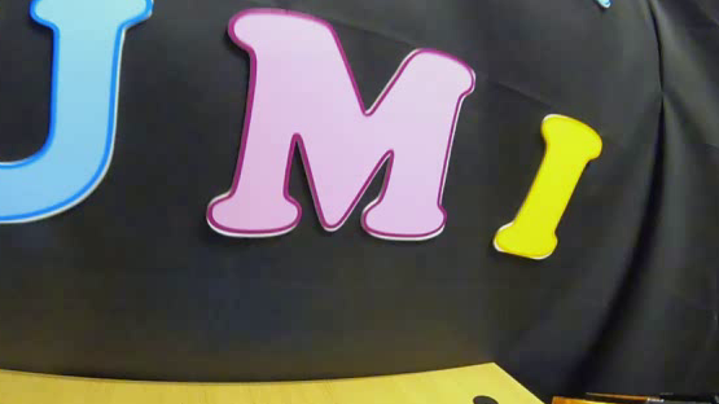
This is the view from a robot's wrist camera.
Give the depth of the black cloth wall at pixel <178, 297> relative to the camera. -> 49.9 centimeters
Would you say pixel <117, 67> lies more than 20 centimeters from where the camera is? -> yes
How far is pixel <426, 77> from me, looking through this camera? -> 53.4 centimeters
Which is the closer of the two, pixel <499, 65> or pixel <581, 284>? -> pixel <499, 65>
